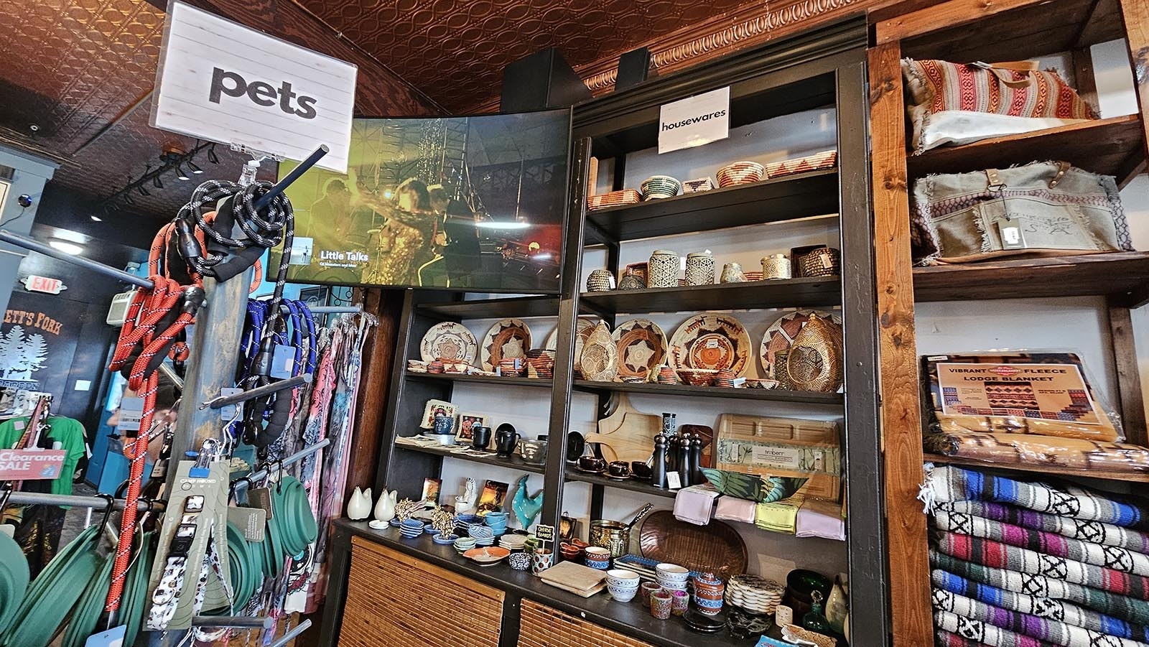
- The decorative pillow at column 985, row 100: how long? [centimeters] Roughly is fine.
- 44 centimeters
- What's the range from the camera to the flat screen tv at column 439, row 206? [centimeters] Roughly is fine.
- 202 centimeters
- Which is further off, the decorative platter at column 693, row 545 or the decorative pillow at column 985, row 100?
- the decorative platter
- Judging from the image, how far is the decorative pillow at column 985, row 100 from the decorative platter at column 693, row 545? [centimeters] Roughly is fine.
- 146 centimeters
